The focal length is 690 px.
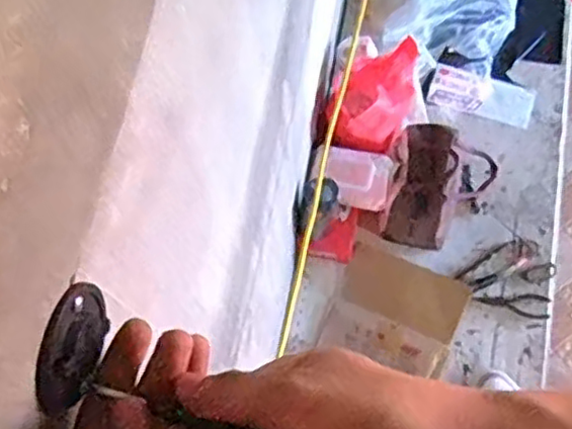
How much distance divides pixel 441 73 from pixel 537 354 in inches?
23.43

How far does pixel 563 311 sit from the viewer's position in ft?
6.312

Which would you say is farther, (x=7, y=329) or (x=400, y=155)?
(x=400, y=155)

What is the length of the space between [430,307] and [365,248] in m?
0.168

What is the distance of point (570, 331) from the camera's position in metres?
1.906

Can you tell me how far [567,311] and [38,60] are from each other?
1.931m

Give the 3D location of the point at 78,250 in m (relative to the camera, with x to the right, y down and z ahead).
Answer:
(-0.089, 0.015, 0.293)

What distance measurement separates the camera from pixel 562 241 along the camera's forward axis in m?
1.979

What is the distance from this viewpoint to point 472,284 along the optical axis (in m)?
1.336

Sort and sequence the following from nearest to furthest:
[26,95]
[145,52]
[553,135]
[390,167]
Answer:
[26,95] → [145,52] → [390,167] → [553,135]

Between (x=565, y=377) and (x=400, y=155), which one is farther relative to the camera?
(x=565, y=377)

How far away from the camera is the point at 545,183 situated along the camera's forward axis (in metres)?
1.377

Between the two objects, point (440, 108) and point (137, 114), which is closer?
point (137, 114)

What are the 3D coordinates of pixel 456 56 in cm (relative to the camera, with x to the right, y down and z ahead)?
(35.9, -33.4, 145.4)

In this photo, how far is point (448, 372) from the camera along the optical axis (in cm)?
127.5

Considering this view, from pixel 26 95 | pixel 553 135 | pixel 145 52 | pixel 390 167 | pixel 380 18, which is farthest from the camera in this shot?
pixel 380 18

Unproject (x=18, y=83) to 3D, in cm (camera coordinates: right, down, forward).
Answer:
(-8.8, -4.3, 22.5)

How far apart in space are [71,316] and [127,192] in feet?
0.239

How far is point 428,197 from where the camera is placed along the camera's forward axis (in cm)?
128.6

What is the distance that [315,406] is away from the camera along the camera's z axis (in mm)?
257

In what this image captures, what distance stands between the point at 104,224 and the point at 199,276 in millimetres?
221

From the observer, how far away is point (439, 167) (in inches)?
50.22

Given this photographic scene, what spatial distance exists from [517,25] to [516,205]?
377 mm
